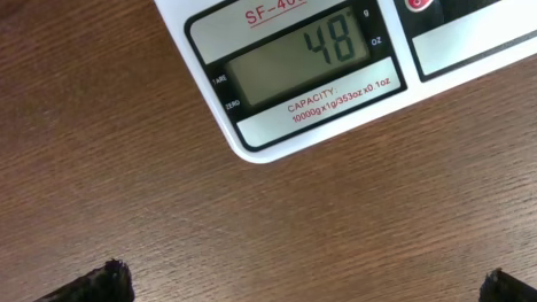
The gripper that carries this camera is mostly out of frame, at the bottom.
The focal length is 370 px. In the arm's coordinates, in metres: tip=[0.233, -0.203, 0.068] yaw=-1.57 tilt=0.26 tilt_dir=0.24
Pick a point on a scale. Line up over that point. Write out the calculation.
Scale: at (324, 36)
Going straight down, the gripper lands at: (321, 197)
Gap right in the picture ~ 0.001 m
Gap up in the picture ~ 0.068 m
Picture right, in the arm's axes = (cos(yaw), sin(yaw)) = (cos(-1.57), sin(-1.57)) = (0.001, -1.000)
Picture up, in the arm's axes = (-sin(yaw), cos(yaw)) = (1.000, 0.001)
Move = gap right * picture right + gap up * picture up = 0.001 * (0.001, -1.000) + 0.068 * (1.000, 0.001) = (0.068, -0.001) m
Goal = tip + move = (0.233, -0.203) + (0.068, -0.001) = (0.301, -0.204) m
Length of the move = sqrt(0.068**2 + (-0.001)**2) = 0.068 m
Lined up before the move (within 0.02 m)? 0.068 >= 0.02, so no
